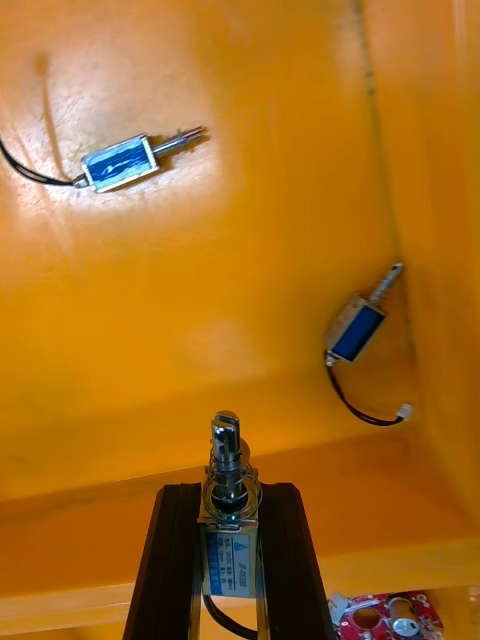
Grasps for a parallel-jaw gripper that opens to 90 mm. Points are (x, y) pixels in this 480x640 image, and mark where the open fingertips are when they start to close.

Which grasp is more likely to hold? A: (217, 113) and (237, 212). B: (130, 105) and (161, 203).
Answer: B

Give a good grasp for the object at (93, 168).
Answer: [[118, 114], [153, 201]]

